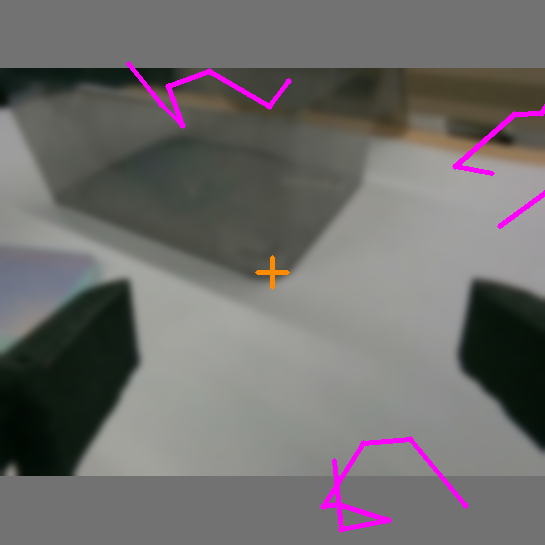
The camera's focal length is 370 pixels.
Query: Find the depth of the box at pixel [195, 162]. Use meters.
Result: 0.192
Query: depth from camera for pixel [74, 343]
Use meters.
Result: 0.067
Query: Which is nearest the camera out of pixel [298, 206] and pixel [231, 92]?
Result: pixel [298, 206]
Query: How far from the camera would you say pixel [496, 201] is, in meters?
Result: 0.293
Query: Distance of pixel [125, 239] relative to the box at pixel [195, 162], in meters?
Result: 0.101
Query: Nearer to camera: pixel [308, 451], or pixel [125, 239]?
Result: pixel [308, 451]
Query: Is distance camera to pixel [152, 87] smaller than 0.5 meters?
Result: yep
